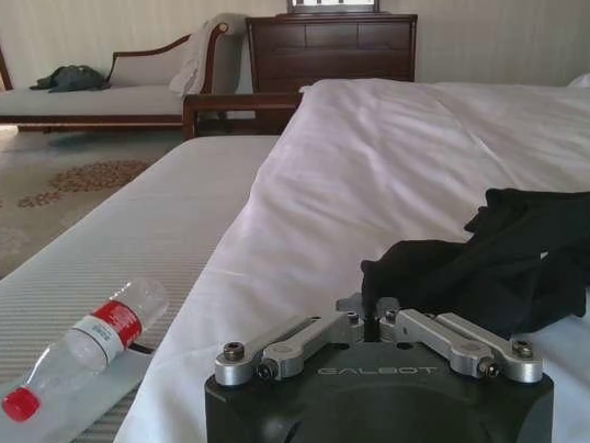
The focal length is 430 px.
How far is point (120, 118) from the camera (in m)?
2.97
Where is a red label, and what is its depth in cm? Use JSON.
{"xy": [113, 313], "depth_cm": 53.0}
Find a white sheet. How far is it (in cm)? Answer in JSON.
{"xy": [378, 162], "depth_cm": 70.2}
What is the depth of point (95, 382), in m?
0.49
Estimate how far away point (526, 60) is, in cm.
340.0
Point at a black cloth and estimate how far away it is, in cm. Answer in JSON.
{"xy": [69, 79], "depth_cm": 317.3}
